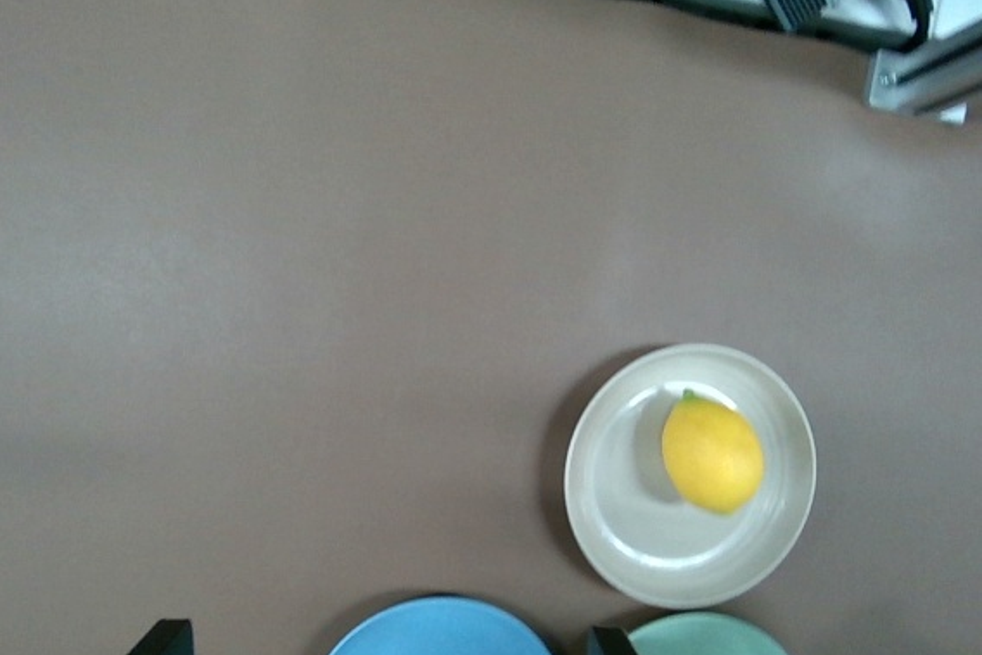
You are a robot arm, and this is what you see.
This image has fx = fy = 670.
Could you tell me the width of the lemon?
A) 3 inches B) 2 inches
A
